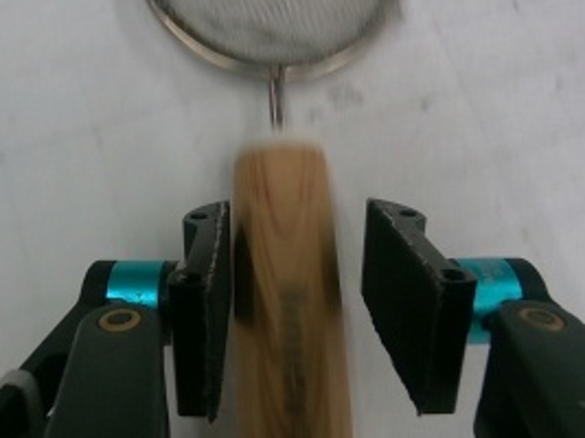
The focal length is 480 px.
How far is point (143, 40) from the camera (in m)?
0.126
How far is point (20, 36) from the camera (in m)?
0.125
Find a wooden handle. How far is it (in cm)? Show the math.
Position in the image: (292, 388)
Endpoints: (237, 319), (340, 314)
Span in pixels = sqrt((340 - 237)^2 + (319 - 314)^2) = 103 px
Physical span: about 1.9 cm
Depth = focal length * physical span / span in pixels = 480 * 1.9 / 103 = 8.9 cm
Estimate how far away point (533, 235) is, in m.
0.119
